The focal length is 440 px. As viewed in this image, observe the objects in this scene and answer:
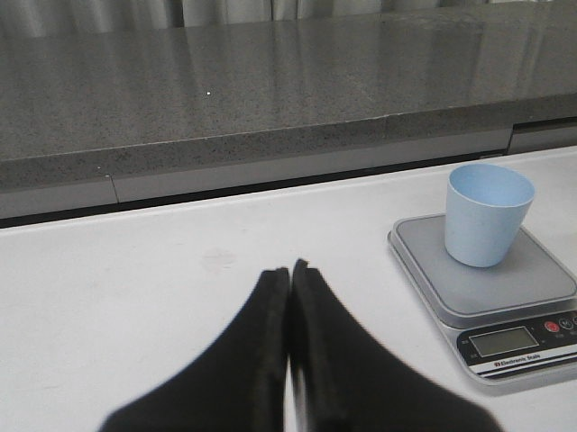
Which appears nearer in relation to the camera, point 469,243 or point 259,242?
point 469,243

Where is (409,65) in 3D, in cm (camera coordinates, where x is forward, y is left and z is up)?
(78.6, -21.3, 23.2)

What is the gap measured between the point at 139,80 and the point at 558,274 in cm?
66.5

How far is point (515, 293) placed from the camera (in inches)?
16.20

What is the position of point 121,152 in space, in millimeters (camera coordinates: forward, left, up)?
(551, 208, 54)

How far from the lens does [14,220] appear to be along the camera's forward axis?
1.909ft

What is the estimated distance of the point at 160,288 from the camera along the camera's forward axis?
0.477m

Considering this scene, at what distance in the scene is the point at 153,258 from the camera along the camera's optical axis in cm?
51.7

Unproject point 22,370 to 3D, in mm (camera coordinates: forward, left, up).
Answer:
(396, 237, -155)

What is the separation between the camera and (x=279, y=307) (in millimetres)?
100

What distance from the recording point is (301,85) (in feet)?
2.347

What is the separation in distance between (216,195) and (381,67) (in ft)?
1.244

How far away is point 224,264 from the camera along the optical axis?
1.663 ft

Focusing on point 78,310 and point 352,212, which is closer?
point 78,310

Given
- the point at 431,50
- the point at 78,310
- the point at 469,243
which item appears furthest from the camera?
the point at 431,50

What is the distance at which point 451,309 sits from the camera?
0.398 meters

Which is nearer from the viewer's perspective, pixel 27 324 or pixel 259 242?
pixel 27 324

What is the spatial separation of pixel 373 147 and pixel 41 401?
492 millimetres

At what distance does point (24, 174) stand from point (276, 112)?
32.6 cm

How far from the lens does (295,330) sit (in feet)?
0.349

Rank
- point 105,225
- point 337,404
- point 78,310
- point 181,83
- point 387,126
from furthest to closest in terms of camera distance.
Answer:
1. point 181,83
2. point 387,126
3. point 105,225
4. point 78,310
5. point 337,404

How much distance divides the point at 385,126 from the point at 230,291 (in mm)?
310

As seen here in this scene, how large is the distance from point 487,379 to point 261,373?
0.351 metres
